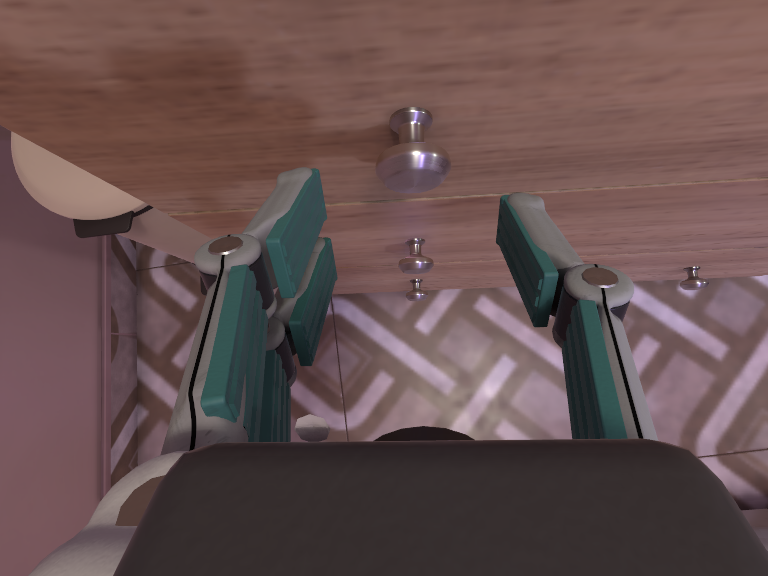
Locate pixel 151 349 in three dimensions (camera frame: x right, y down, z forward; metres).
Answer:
(-0.481, 0.127, 0.841)

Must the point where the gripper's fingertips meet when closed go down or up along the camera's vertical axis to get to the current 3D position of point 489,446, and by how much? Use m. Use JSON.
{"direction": "down", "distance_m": 0.022}

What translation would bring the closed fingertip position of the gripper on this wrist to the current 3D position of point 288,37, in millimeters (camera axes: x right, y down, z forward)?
(-42, -71, 5)

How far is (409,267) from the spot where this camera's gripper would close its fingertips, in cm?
25.1

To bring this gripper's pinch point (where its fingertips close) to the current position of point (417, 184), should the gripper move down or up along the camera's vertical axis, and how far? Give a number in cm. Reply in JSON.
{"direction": "up", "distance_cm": 3.3}

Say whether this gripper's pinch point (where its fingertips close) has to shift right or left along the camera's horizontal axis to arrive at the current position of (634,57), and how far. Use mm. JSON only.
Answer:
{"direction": "right", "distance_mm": 84}

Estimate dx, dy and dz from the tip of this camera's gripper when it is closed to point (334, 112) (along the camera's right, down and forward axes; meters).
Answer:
(-0.032, -0.065, 0.049)

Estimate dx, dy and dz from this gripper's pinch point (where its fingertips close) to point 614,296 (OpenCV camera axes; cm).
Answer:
(4.1, 1.5, -4.2)

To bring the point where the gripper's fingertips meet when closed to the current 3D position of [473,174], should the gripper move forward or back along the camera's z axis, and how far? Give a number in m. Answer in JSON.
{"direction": "forward", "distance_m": 0.118}

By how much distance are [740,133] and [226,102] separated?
254mm

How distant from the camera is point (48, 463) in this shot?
0.629 m

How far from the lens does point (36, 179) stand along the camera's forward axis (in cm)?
49.5

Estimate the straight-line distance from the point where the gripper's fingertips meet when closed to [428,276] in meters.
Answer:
0.469

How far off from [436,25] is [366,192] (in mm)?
144

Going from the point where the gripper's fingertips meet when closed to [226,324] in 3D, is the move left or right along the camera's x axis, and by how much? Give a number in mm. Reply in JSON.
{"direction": "left", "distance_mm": 37}

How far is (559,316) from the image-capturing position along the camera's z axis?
0.333 feet

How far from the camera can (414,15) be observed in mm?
130

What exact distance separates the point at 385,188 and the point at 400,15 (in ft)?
0.459

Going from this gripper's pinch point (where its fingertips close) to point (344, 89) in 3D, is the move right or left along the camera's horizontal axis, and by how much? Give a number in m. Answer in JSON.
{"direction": "left", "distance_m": 0.026}

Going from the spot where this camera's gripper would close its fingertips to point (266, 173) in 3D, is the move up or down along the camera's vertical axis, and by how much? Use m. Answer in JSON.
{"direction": "up", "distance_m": 0.054}
